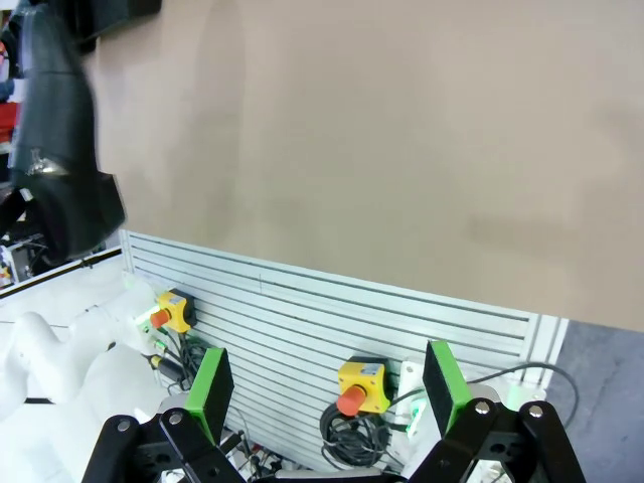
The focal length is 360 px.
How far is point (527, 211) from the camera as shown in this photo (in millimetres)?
297

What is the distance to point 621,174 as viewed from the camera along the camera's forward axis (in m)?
0.239

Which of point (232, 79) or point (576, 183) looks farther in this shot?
point (232, 79)

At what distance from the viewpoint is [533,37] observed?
0.796 ft

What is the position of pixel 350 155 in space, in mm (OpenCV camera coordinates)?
(31, -98, 371)

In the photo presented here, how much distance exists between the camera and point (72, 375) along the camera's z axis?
0.633 metres

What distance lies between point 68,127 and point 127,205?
1.240 ft

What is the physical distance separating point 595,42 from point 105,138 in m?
0.768

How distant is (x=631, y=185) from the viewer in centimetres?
23.6

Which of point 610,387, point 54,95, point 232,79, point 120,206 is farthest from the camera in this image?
point 610,387

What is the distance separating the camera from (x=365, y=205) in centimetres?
38.1

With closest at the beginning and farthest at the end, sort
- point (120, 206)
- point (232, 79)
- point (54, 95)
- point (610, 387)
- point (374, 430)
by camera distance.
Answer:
1. point (54, 95)
2. point (120, 206)
3. point (232, 79)
4. point (374, 430)
5. point (610, 387)

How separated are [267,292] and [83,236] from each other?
41.0 centimetres

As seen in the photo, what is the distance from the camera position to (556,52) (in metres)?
0.237

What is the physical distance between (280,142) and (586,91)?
1.074ft

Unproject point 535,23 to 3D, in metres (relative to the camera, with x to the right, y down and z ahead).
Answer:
(0.188, -0.198, 0.237)

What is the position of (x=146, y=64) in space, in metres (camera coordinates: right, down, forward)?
(-0.282, -0.298, 0.491)

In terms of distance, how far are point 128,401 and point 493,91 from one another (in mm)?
1269

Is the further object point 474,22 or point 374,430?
point 374,430

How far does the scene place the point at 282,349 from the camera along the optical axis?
0.720 metres

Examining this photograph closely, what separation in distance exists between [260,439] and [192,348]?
0.304m

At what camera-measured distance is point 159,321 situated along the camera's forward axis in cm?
77.8

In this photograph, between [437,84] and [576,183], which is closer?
[576,183]
